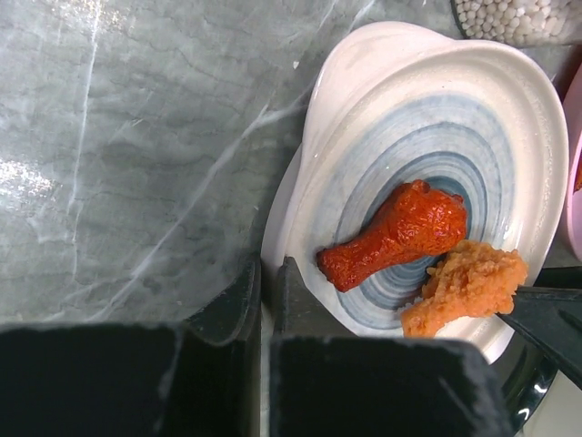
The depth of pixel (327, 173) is 14 centimetres.
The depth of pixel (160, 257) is 14 centimetres.
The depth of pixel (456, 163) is 18 centimetres.
